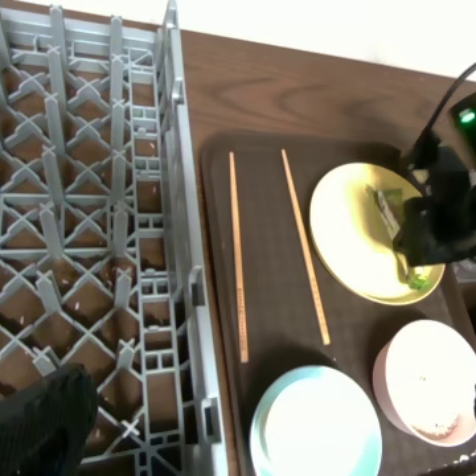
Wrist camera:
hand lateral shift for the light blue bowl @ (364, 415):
76 mm right
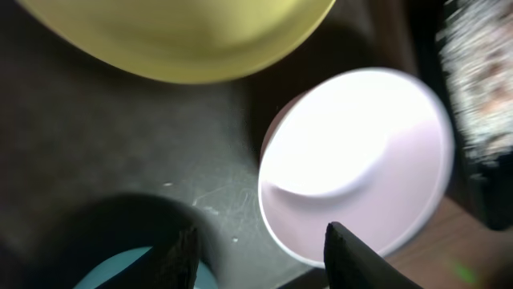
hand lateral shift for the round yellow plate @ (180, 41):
47 mm left
